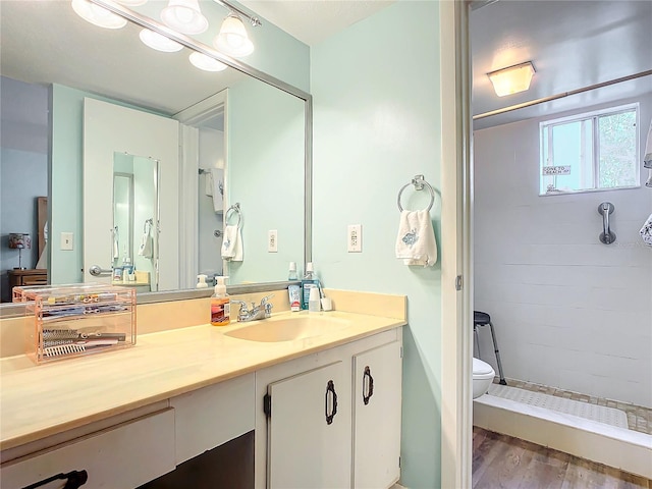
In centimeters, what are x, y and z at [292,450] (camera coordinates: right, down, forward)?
(-10, 59, 105)

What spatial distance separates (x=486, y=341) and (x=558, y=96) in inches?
76.4

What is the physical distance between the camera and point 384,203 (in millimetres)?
1624

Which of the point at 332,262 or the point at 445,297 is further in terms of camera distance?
the point at 332,262

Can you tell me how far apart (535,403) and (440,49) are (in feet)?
7.69

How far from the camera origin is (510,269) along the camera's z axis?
299 cm

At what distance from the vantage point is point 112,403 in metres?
0.69

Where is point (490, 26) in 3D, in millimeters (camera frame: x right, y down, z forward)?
(793, -1049, 1759)

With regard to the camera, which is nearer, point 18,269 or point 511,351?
point 18,269

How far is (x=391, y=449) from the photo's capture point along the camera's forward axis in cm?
146

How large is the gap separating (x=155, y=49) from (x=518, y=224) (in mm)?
2765

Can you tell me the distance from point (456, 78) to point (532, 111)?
68.4 inches

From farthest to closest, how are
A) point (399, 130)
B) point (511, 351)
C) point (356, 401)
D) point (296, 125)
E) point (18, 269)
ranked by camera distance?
point (511, 351) > point (296, 125) > point (399, 130) > point (356, 401) > point (18, 269)

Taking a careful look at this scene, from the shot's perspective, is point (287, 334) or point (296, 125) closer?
point (287, 334)

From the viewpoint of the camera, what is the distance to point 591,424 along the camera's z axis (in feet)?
6.56

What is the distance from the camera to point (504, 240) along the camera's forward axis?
302 cm

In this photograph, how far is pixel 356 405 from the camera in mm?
1273

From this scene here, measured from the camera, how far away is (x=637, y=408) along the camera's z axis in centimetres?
247

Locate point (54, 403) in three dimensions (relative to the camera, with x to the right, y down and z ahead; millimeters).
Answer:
(-514, 302, 690)

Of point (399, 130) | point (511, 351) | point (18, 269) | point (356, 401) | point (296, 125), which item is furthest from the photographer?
point (511, 351)

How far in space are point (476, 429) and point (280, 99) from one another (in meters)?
2.24

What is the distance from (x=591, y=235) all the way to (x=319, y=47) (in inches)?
90.8

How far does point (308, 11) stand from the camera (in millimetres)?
1671
